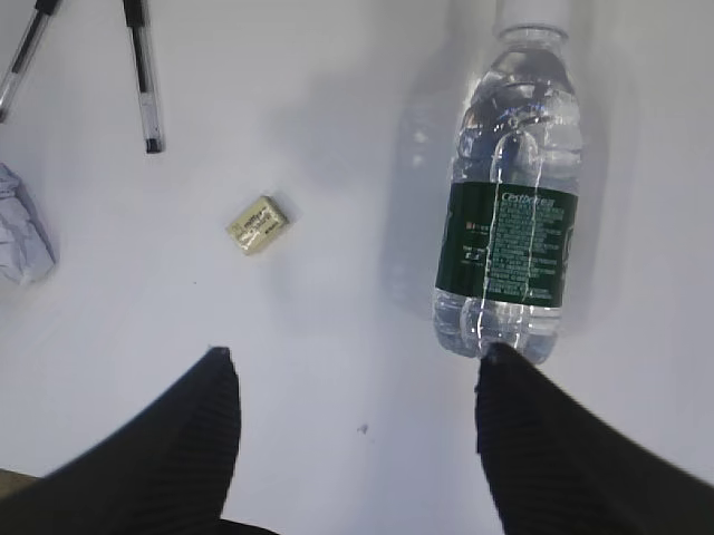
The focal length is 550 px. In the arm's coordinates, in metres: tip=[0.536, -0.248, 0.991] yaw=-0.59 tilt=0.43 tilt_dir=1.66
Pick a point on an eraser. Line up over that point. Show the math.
Eraser: at (259, 225)
Going straight down, the gripper lands at: (435, 269)
Error right in the picture ~ -0.109 m
Error up in the picture ~ 0.019 m
Picture right, in the arm's axes = (cos(yaw), sin(yaw)) = (cos(-0.59), sin(-0.59)) = (0.831, -0.556)
Picture up, in the arm's axes = (-sin(yaw), cos(yaw)) = (0.556, 0.831)
Move = error right * picture right + error up * picture up = -0.109 * (0.831, -0.556) + 0.019 * (0.556, 0.831) = (-0.080, 0.076) m
Target = tip + move = (0.536, -0.248) + (-0.080, 0.076) = (0.456, -0.172) m
Length of the move = sqrt((-0.080)**2 + 0.076**2) = 0.110 m
Lined up before moving (within 0.02 m)? 0.110 >= 0.02, so no
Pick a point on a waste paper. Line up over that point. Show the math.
Waste paper: at (20, 227)
Going straight down, the gripper lands at: (435, 269)
Error right in the picture ~ -0.275 m
Error up in the picture ~ 0.015 m
Picture right, in the arm's axes = (cos(yaw), sin(yaw)) = (cos(-0.59), sin(-0.59)) = (0.831, -0.556)
Picture up, in the arm's axes = (-sin(yaw), cos(yaw)) = (0.556, 0.831)
Move = error right * picture right + error up * picture up = -0.275 * (0.831, -0.556) + 0.015 * (0.556, 0.831) = (-0.220, 0.165) m
Target = tip + move = (0.536, -0.248) + (-0.220, 0.165) = (0.316, -0.083) m
Length of the move = sqrt((-0.220)**2 + 0.165**2) = 0.275 m
Lined up before moving (within 0.02 m)? 0.275 >= 0.02, so no
